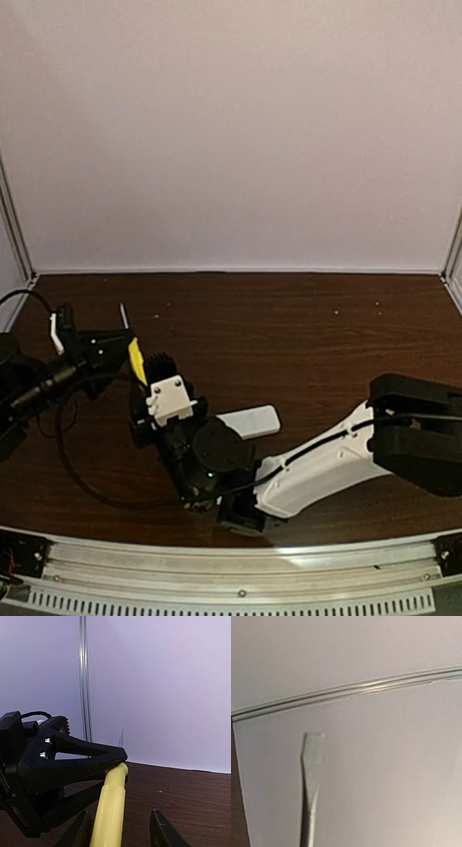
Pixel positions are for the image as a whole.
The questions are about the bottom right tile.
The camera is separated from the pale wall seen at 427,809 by 86.3 cm.
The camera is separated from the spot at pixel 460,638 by 87.4 cm.
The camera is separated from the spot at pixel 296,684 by 88.4 cm.
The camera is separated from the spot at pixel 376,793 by 87.1 cm.
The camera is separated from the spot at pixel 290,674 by 82.2 cm.
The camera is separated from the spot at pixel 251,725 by 92.7 cm.
